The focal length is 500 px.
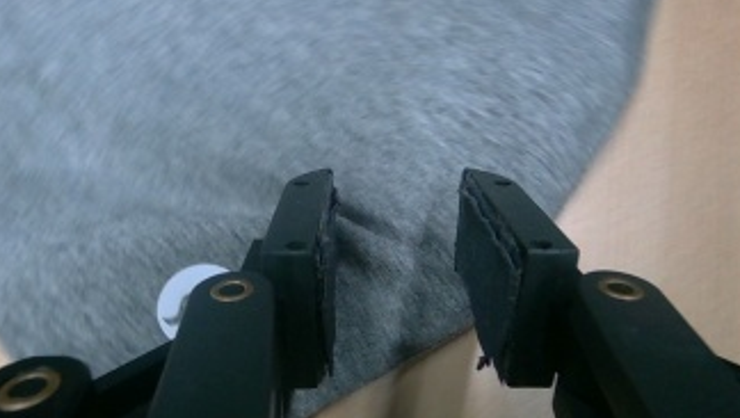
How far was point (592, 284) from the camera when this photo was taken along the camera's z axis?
75mm

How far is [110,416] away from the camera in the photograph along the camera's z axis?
6.6 cm

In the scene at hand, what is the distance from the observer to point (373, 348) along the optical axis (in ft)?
0.477

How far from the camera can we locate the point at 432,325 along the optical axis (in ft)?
0.484

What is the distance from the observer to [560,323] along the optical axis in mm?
82

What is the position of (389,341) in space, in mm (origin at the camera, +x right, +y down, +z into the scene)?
(6, 39, 146)

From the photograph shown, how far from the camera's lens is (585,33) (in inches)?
7.56

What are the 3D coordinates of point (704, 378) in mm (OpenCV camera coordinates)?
(39, 20, 57)

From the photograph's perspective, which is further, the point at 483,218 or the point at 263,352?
the point at 483,218

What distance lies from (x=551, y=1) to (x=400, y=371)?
0.151m

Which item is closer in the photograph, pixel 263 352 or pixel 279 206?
pixel 263 352

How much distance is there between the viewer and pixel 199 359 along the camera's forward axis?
0.062 m

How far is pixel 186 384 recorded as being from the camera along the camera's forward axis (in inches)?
2.27

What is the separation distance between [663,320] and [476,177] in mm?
52

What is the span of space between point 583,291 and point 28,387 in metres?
0.076

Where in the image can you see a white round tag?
(181, 291)

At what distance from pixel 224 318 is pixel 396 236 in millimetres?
93
